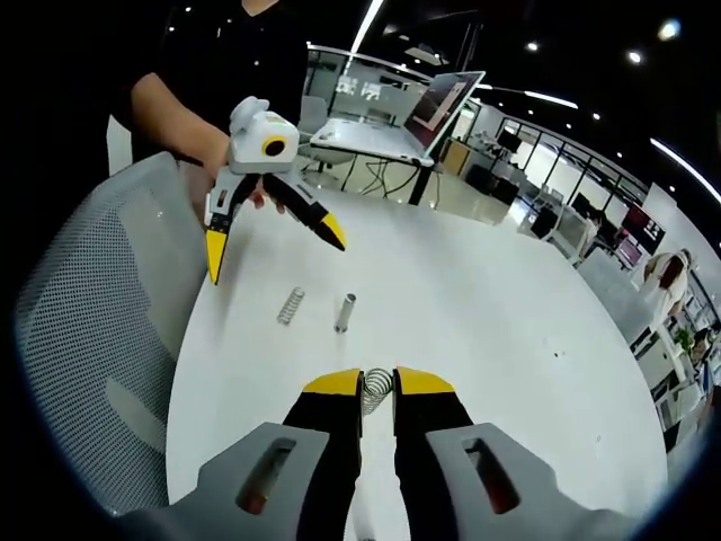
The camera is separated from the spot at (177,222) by 0.23 metres.
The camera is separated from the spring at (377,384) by 0.12 metres.
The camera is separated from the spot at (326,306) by 0.30 metres.
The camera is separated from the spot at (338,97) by 4.13 metres.
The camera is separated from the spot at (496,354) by 0.31 metres.
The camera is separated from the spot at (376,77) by 3.90 metres.
